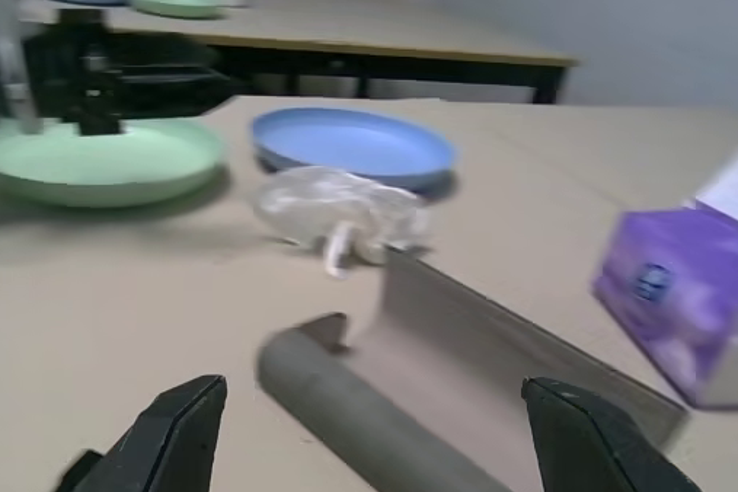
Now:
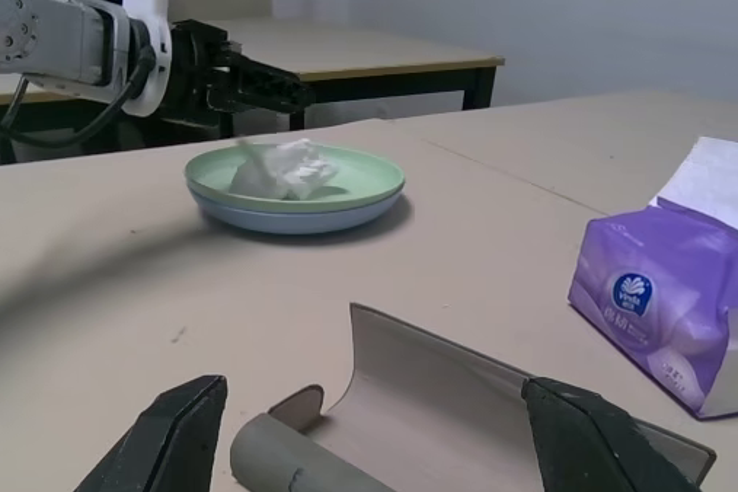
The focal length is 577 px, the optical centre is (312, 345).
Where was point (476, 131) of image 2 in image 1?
[536, 125]
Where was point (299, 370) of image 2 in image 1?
[328, 306]
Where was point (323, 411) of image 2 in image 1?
[347, 340]
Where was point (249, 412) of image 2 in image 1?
[278, 333]
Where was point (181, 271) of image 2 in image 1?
[233, 207]
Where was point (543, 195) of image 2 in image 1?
[590, 193]
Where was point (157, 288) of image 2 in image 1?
[209, 219]
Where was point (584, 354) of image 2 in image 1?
[596, 335]
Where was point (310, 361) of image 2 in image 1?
[340, 301]
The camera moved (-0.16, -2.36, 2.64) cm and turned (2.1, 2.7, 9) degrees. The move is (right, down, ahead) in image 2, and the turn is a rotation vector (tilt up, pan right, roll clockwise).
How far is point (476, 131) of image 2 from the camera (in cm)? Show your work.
Match in image 1: (536, 125)
Lens distortion: small
With the camera's turn undone = (536, 125) rotated by (-2.1, -2.7, -9) degrees = (468, 123)
Parallax in x = 468 − 476 = -8 px, too small to triangulate
Depth by eye ≈ 74.0 cm
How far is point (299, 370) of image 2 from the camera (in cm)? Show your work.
Match in image 1: (328, 306)
Lens distortion: small
With the camera's turn undone = (328, 306) rotated by (-2.1, -2.7, -9) degrees = (296, 327)
Parallax in y = 327 − 370 = -43 px
Pixels from centre = 327 − 345 = -18 px
Depth = (focal length × move down − pixels from centre × move ahead) / parallax = (577 × (-2.36) − (-18) × 2.64) / (-43) = (-1361.72 − (-47.52)) / (-43) = -1314.2 / (-43) = 30.6 cm
